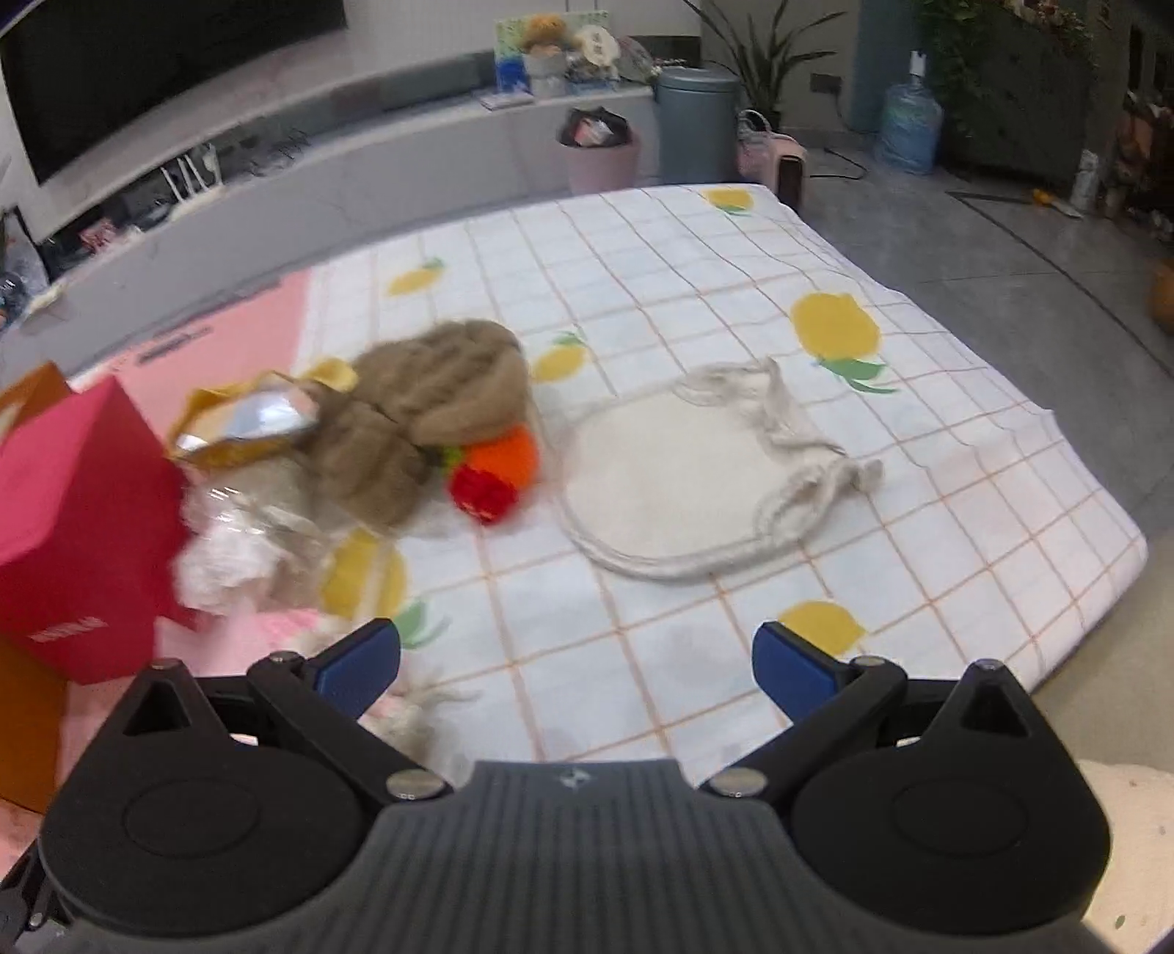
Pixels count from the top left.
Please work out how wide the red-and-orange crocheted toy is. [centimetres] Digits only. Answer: 4.5
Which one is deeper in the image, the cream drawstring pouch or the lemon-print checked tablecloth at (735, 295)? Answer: lemon-print checked tablecloth
